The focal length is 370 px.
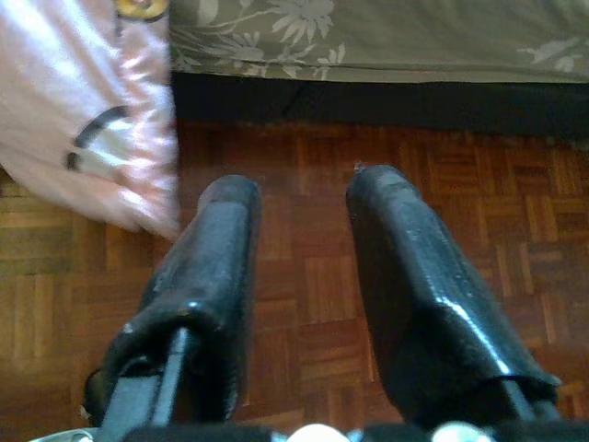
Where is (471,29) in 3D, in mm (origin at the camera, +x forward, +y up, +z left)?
(549, 281, -272)

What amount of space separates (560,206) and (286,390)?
0.918 m

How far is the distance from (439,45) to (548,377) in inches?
24.05

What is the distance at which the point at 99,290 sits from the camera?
65.0 centimetres

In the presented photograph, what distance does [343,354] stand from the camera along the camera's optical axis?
789mm

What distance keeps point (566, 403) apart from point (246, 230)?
3.994 ft

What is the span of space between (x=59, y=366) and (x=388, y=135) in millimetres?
822

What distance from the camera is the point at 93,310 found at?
0.642 metres

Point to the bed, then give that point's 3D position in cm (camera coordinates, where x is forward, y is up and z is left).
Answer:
(386,36), at (52.6, 25.9, -13.8)

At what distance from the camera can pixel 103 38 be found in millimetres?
384

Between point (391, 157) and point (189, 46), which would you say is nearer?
point (189, 46)

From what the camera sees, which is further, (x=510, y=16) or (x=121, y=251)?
(x=121, y=251)

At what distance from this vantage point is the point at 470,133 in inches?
38.49

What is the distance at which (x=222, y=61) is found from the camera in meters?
0.516

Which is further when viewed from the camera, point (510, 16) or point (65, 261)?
point (65, 261)

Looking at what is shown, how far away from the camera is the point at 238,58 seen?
0.518 m

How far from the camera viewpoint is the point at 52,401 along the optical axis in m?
0.608

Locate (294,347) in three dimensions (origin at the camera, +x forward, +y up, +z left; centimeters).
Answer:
(76.1, -27.1, -0.8)
